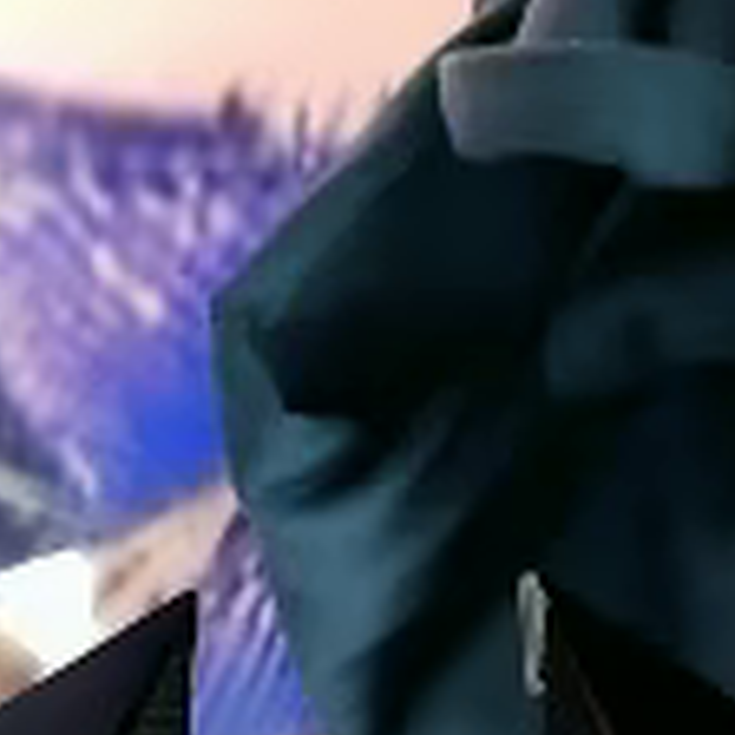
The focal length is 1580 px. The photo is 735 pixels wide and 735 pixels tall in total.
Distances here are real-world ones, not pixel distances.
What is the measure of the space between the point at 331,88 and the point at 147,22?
36 mm

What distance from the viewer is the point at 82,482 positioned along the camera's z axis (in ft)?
0.790

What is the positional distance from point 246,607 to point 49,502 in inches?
2.08

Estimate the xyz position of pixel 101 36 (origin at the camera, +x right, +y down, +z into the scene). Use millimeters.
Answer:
(-35, -44, 212)

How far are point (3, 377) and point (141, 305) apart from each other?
0.078 ft

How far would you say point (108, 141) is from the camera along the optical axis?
219 millimetres

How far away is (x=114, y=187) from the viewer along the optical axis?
0.731 feet

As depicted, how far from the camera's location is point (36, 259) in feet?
0.718

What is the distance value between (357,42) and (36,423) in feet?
0.247

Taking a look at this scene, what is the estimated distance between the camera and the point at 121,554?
252 millimetres

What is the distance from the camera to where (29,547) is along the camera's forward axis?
0.784 feet

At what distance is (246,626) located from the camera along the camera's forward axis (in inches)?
11.02

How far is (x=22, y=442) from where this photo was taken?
0.756 ft

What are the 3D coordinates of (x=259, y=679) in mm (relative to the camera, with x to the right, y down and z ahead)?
(-20, 57, 288)

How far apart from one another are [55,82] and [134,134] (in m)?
0.016

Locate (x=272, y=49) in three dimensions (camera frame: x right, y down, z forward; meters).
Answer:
(-0.014, -0.047, 0.231)

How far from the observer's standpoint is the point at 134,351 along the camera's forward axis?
0.237 m
